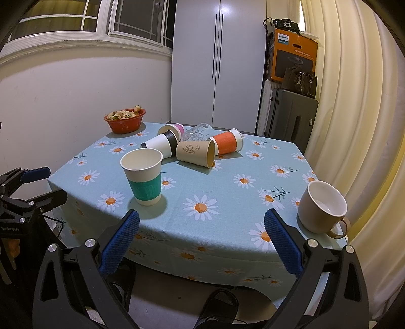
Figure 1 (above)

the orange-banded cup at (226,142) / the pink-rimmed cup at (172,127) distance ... 0.167 m
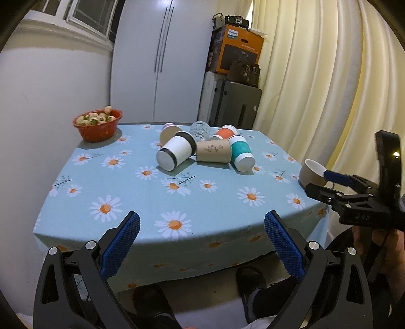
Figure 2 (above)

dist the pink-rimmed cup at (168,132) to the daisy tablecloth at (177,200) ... 0.212 m
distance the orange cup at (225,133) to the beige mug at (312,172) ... 0.293 m
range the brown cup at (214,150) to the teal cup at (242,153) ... 0.074 m
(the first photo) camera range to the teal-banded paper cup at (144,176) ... 0.237 m
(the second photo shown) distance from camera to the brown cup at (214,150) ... 0.397 m
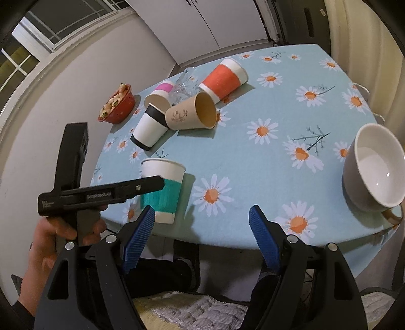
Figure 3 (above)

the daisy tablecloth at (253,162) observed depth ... 0.224 m
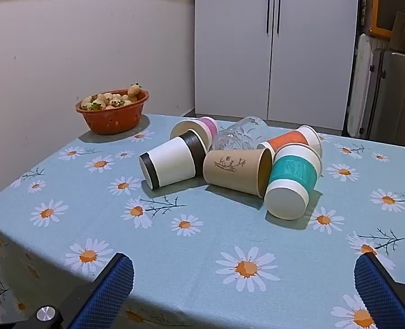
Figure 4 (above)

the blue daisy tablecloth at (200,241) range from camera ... 0.316 m
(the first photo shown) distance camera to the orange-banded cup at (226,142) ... 0.426 m
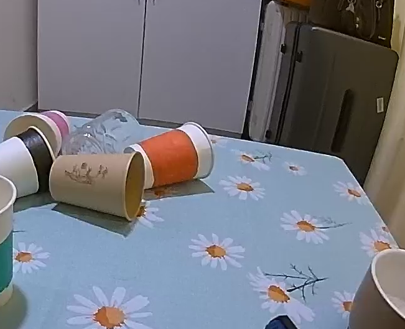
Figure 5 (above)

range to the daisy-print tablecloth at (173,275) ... 0.324 m
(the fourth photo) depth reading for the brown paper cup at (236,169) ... 0.372 m
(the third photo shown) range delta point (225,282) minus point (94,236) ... 0.352 m
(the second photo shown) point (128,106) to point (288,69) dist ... 1.598 m
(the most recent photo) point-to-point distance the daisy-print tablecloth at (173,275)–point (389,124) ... 1.160 m
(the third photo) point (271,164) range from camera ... 0.209 m
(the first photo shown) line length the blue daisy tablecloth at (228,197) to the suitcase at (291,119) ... 1.093 m
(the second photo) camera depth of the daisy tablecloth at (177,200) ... 0.297 m
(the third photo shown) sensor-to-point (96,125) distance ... 0.722 m
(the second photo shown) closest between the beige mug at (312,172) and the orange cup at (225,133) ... The beige mug
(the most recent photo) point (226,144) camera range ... 0.635 m
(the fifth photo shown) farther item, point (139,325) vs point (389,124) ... Point (389,124)
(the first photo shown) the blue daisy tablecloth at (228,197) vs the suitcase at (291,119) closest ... The blue daisy tablecloth
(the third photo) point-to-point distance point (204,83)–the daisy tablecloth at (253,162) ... 0.186 m
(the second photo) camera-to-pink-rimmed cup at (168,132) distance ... 0.422 m
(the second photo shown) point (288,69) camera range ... 0.935 m
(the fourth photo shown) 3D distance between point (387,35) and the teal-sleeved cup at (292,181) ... 1.257 m
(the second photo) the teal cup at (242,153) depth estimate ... 0.399 m
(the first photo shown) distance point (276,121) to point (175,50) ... 1.320 m
